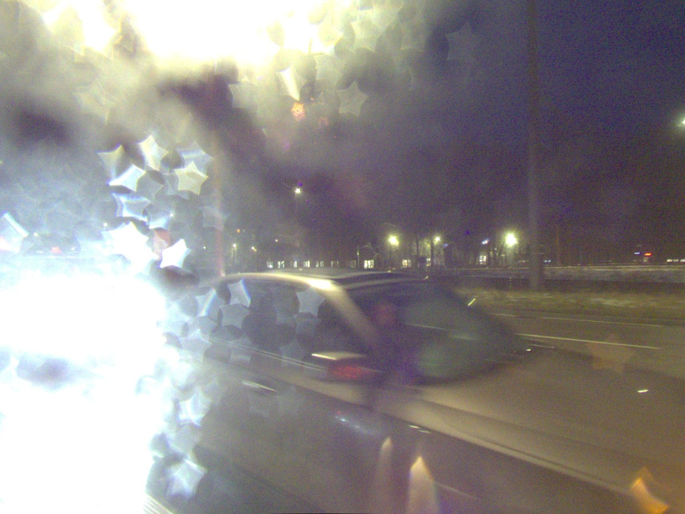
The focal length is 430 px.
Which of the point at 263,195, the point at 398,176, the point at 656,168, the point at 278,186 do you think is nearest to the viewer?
the point at 656,168

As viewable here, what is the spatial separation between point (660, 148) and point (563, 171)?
11.7 m

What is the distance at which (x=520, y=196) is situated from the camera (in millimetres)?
44030

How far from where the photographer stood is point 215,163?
8116mm

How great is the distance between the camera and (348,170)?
62.5 metres

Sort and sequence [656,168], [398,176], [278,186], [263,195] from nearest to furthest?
[656,168] → [398,176] → [278,186] → [263,195]

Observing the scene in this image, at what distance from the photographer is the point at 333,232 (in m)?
60.3

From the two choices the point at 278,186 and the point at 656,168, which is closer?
the point at 656,168

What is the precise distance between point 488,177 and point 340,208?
19.9m

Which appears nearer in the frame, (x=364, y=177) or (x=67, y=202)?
(x=67, y=202)

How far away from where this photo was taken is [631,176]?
157 feet

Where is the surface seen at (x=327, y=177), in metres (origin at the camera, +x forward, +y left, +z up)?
(61.93, 2.19, 11.26)

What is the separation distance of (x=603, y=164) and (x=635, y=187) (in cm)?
612

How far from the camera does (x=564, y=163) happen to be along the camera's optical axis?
48129 millimetres

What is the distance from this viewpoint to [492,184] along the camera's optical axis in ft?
190

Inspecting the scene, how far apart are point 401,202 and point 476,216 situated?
14.1 m

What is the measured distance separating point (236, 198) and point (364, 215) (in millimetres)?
24503

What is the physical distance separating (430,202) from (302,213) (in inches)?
942

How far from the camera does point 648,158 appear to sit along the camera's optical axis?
48394mm

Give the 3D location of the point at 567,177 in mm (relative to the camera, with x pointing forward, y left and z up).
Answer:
(45093, -23218, 8012)

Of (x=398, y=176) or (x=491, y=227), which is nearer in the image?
(x=491, y=227)

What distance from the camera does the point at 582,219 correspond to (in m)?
45.6

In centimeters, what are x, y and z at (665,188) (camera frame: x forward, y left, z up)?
(4544, -3322, 684)
